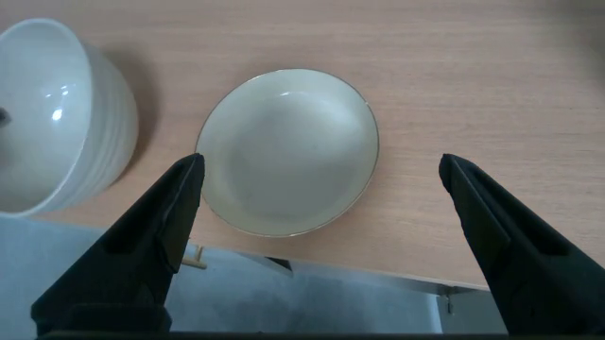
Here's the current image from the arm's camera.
Operator: Please tell me the depth of the spot at pixel column 49, row 70 as seen from the camera. Report lengths in inches. Digits only.
Robot: 11.6
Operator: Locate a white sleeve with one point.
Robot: No white sleeve visible
Operator: Determine whether the spot at pixel column 146, row 123 is positioned at a distance of less than 20 in from the camera. Return a boolean.
Robot: True
Operator: What's the z-distance of the shallow plate from the camera? Report lengths in inches. Digits only.
Robot: 11.0
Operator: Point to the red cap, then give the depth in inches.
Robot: Not in the image
